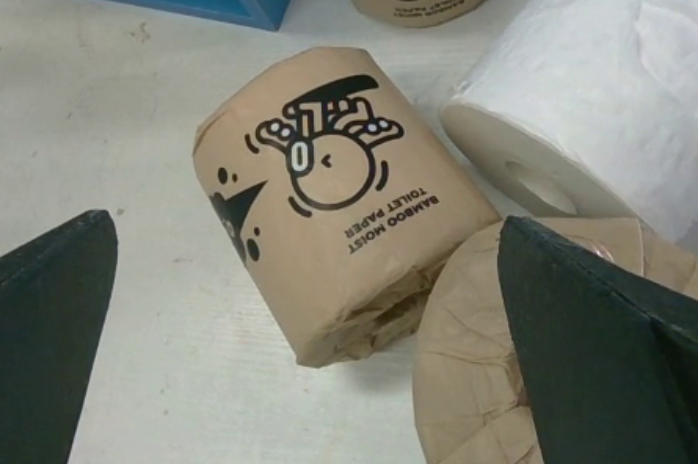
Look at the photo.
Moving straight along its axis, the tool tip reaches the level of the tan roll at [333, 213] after 69 mm.
